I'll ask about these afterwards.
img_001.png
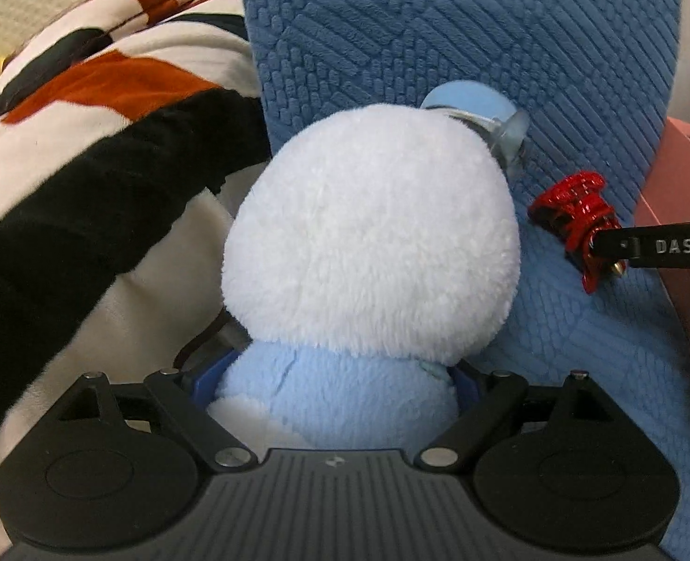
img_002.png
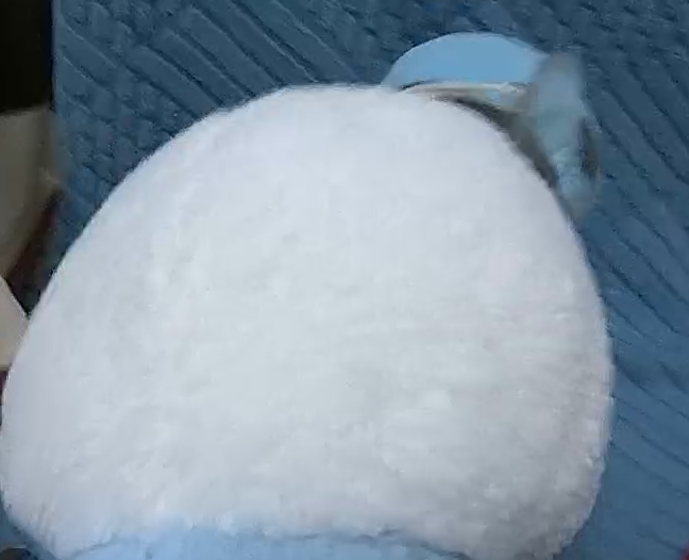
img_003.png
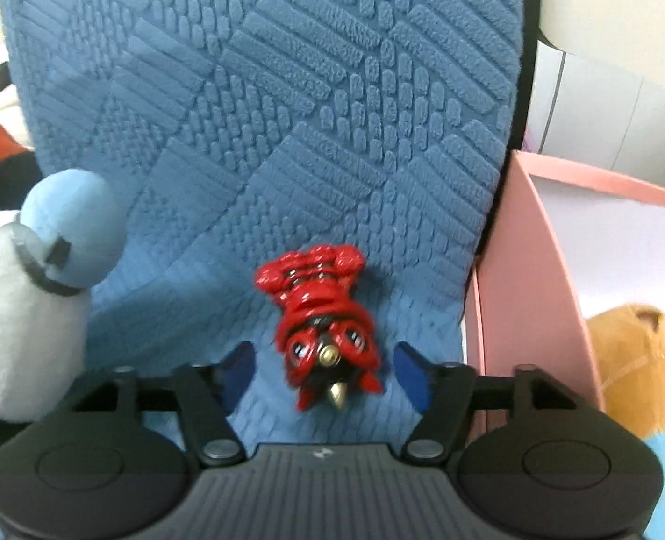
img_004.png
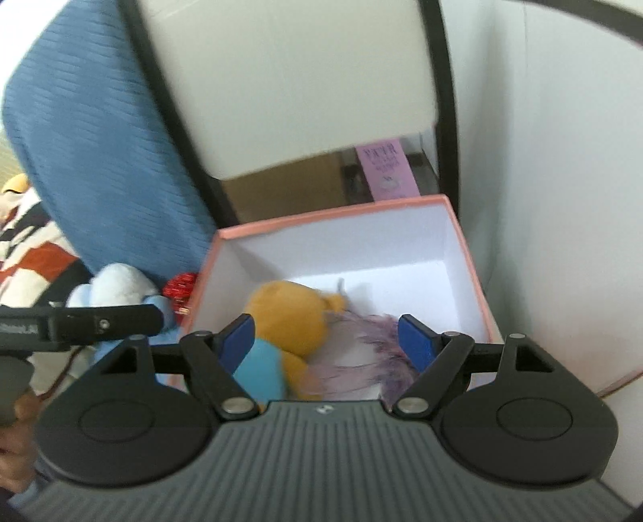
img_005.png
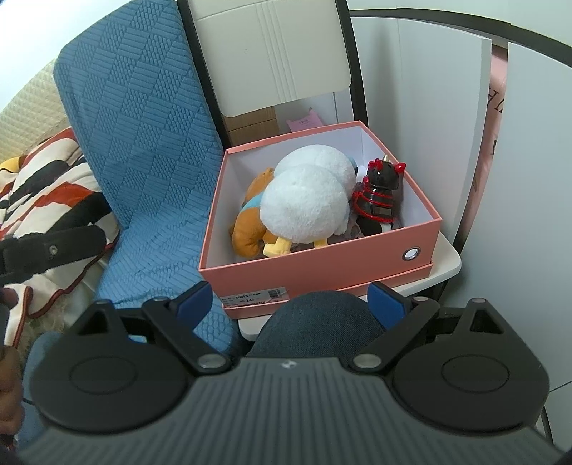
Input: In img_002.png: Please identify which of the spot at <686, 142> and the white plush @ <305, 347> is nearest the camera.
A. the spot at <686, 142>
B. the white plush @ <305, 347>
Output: B
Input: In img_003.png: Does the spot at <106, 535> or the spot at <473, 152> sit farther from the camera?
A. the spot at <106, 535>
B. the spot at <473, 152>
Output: B
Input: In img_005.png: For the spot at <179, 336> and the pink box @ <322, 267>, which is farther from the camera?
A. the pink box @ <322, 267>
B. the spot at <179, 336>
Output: A
